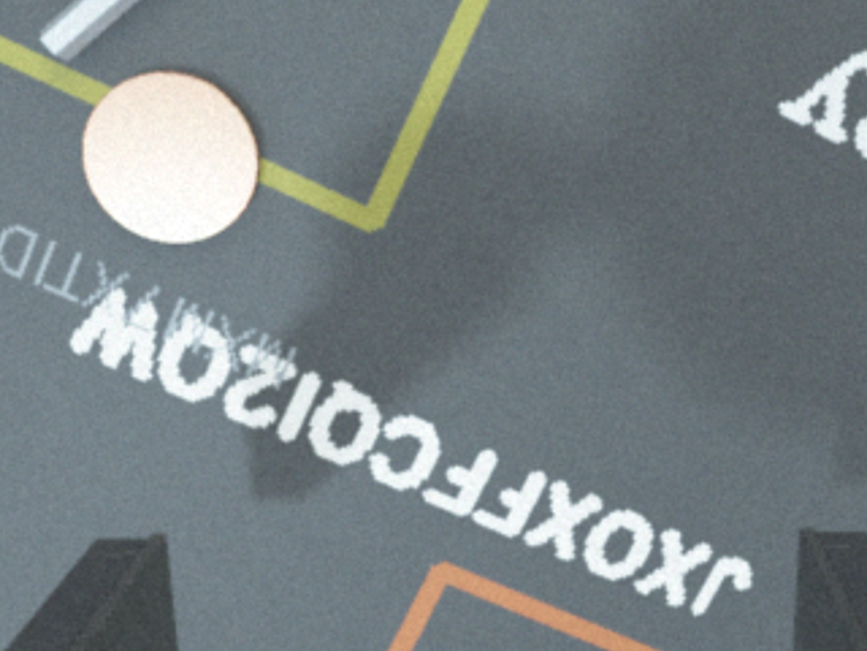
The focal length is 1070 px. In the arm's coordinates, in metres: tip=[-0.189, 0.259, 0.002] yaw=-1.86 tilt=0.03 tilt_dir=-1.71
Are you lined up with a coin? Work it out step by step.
Coin: at (172, 155)
Going straight down, the gripper lands at: (492, 494)
Gap right in the picture ≈ -0.038 m
Gap up in the picture ≈ 0.048 m
Picture right, in the arm's axes = (cos(yaw), sin(yaw)) = (cos(-1.86), sin(-1.86)) = (-0.285, -0.958)
Picture up, in the arm's axes = (-sin(yaw), cos(yaw)) = (0.958, -0.285)
Move = gap right · picture right + gap up · picture up = -0.038 · (-0.285, -0.958) + 0.048 · (0.958, -0.285) = (0.057, 0.023) m
New position = tip + move = (-0.189, 0.259) + (0.057, 0.023) = (-0.132, 0.282) m
Distance to move = √(0.057² + 0.023²) = 0.061 m
Lined up (within 0.02 m)? 0.061 ≥ 0.02, so no
